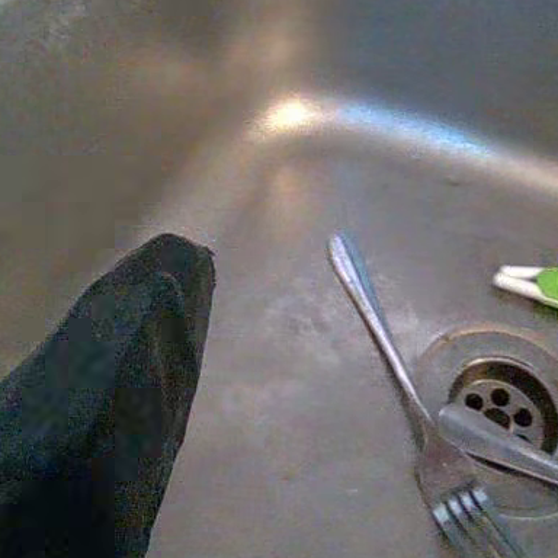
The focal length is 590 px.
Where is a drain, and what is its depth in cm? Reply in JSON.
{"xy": [503, 391], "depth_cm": 27.0}
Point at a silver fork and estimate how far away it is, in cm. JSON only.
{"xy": [458, 502], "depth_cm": 23.5}
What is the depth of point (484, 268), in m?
0.303
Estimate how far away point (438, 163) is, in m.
0.333
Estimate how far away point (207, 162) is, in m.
0.299
